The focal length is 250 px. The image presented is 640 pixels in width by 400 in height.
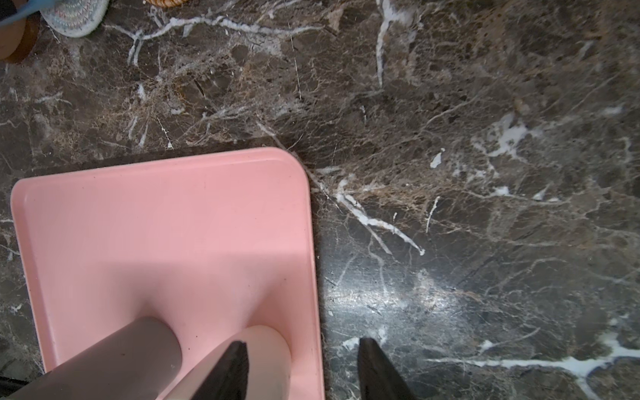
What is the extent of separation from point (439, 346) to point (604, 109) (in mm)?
189

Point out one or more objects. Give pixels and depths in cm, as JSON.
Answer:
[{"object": "cream woven coaster", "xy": [76, 17], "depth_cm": 24.9}]

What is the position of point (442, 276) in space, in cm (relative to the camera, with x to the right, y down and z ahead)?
(9.6, 5.7, 20.5)

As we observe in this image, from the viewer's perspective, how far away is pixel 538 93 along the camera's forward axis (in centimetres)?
18.2

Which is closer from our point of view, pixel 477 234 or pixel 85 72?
pixel 477 234

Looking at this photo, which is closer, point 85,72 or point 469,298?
point 469,298

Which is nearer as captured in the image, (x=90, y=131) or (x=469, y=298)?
(x=469, y=298)

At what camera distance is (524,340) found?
19.8 centimetres

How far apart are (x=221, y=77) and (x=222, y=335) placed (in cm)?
23.6

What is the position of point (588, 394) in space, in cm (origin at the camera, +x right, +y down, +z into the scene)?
(19.3, 13.2, 19.2)

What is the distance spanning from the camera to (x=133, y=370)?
217 mm

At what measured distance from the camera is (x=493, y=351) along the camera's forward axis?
0.665ft

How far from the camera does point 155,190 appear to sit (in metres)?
0.252

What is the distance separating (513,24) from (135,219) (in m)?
0.361

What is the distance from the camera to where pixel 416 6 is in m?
0.192

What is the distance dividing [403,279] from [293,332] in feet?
0.362

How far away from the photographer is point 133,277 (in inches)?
10.70

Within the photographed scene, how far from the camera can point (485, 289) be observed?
200 millimetres
